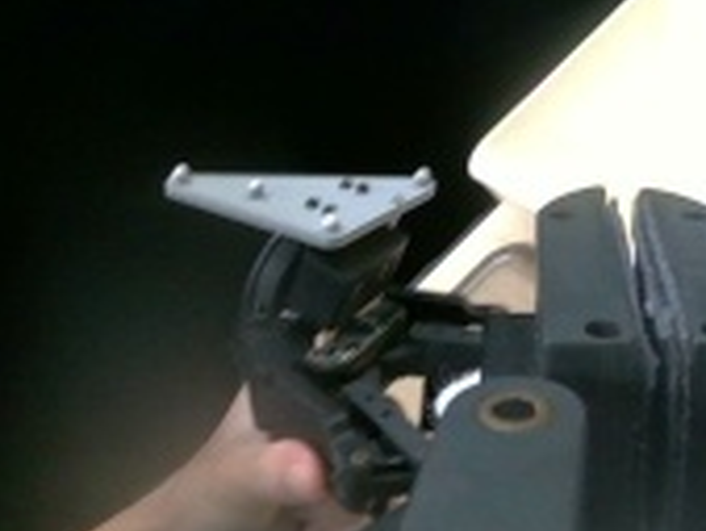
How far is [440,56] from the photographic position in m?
1.428

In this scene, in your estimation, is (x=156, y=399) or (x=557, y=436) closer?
(x=557, y=436)

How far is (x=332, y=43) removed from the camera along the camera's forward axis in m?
1.360

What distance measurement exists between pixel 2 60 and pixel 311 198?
100.6 cm

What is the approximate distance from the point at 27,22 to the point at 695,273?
1247 millimetres

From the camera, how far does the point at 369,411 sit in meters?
0.317

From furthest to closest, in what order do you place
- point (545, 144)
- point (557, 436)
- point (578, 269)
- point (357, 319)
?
point (545, 144), point (357, 319), point (578, 269), point (557, 436)

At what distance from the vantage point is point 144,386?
1.420 meters

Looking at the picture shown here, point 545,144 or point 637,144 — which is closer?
point 637,144

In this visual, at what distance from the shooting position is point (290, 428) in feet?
1.090

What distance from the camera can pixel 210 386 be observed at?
4.746ft

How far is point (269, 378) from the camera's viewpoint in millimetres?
337

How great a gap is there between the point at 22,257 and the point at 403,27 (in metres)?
0.617

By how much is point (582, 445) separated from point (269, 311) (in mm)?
284

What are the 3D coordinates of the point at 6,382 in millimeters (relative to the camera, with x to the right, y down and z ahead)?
(-451, 154, 1348)

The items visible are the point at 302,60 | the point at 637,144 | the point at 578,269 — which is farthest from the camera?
the point at 302,60

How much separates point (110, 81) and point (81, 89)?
0.122ft

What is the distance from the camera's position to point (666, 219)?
10.4 centimetres

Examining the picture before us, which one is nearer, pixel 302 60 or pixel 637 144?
pixel 637 144

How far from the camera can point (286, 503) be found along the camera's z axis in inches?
12.89

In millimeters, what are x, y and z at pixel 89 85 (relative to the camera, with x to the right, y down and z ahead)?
(-333, -237, 1264)

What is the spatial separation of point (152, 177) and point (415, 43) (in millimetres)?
435

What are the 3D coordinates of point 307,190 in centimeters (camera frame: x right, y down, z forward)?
(-1.5, -2.7, 33.4)
